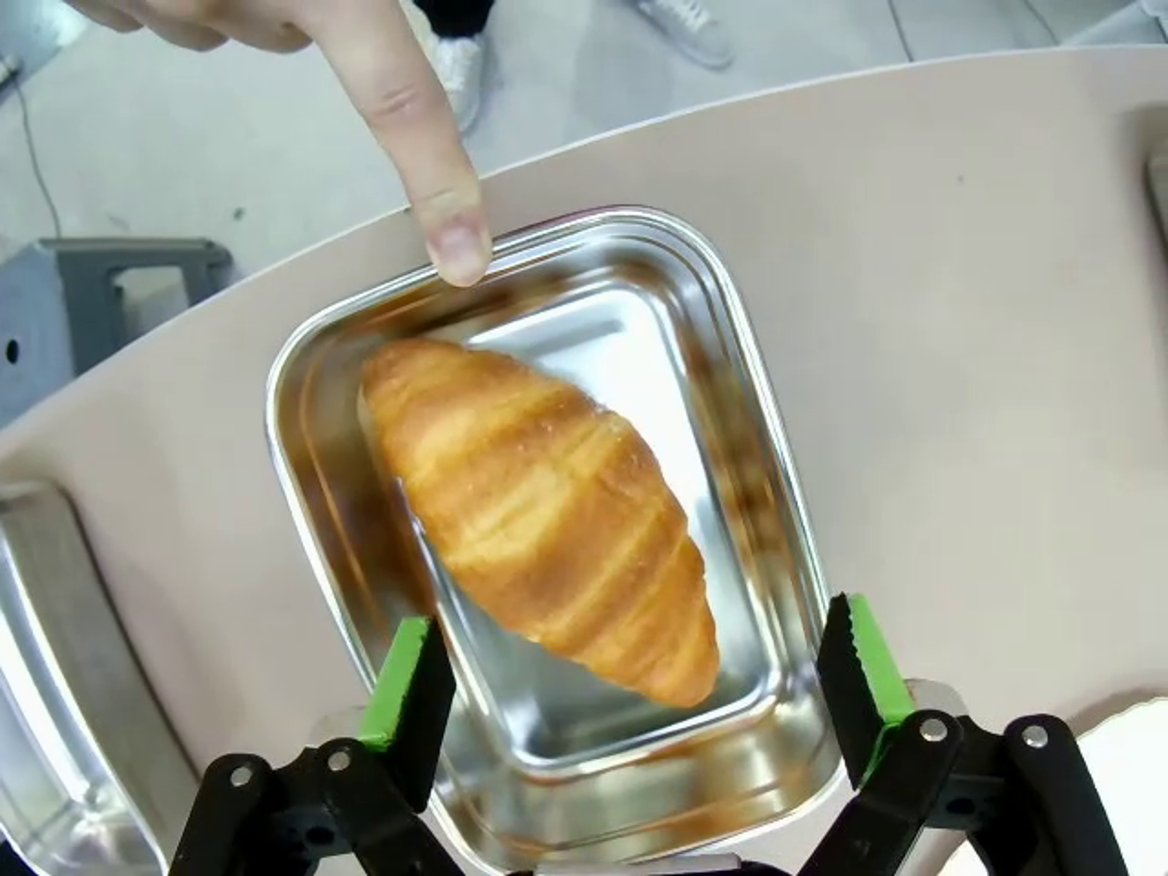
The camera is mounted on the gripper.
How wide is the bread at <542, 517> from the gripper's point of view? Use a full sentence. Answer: The bread at <542, 517> measures 2.6 in across.
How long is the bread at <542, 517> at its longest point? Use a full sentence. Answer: Along its longest axis, the bread at <542, 517> measures 5.3 in.
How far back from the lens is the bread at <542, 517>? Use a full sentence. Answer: Measured from the camera, the bread at <542, 517> is 6.9 in away.
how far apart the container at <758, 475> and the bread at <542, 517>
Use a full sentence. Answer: The container at <758, 475> and the bread at <542, 517> are 2.4 in apart.
